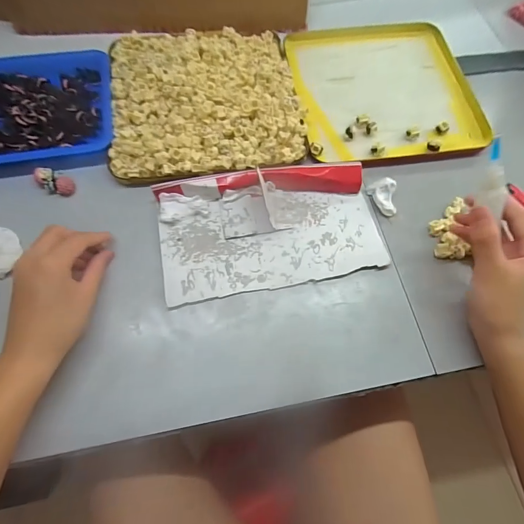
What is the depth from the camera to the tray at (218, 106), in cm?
40.9
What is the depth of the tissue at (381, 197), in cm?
37.5
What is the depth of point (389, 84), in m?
0.435
